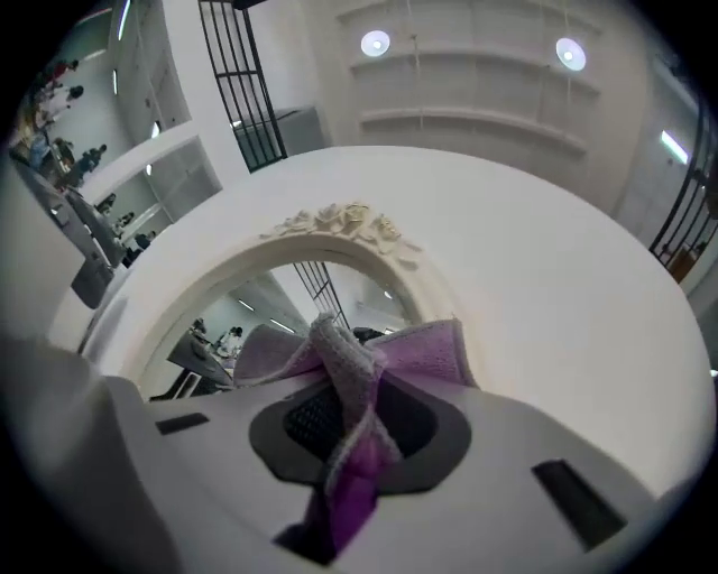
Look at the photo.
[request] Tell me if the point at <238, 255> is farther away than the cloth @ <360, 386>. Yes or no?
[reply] yes
